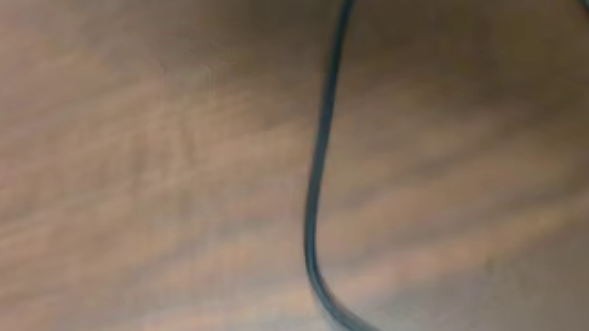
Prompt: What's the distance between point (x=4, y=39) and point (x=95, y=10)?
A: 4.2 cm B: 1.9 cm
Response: A

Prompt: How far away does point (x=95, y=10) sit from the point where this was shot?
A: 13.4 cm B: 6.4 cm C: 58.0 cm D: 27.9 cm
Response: D

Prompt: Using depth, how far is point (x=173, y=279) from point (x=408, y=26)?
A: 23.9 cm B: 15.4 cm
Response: B

